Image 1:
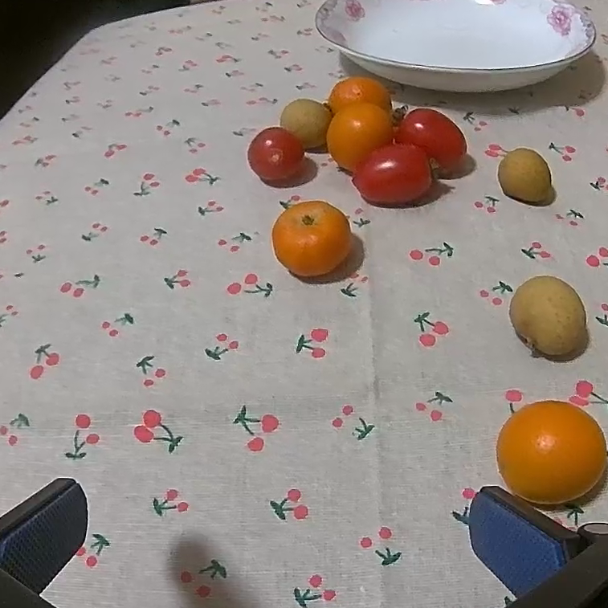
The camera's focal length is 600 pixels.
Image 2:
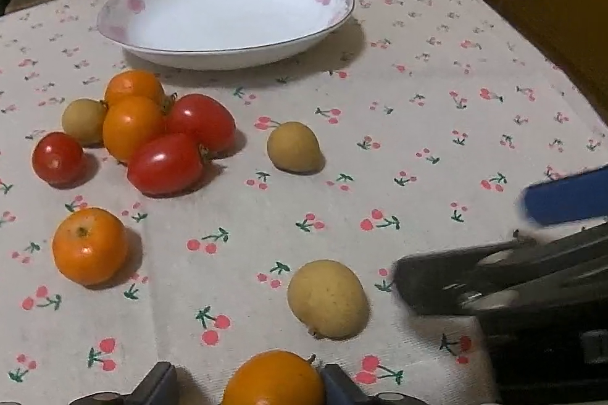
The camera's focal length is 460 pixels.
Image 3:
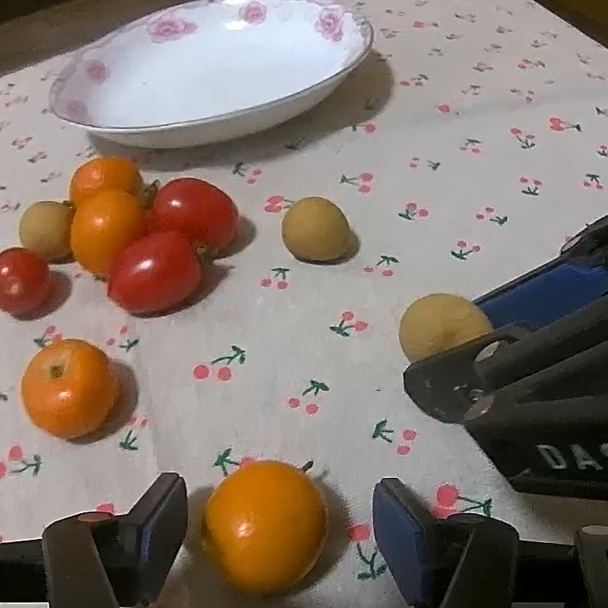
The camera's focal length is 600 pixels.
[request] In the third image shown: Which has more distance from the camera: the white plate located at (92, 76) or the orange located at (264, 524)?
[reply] the white plate
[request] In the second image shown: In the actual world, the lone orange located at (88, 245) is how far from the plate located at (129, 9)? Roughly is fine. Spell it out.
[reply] two hundred thirty-nine millimetres
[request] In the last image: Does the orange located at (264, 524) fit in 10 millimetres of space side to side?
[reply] nope
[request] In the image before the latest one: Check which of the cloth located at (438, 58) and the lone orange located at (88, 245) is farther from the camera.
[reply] the cloth
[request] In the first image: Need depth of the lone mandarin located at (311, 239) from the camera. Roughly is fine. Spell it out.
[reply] two hundred forty-one millimetres
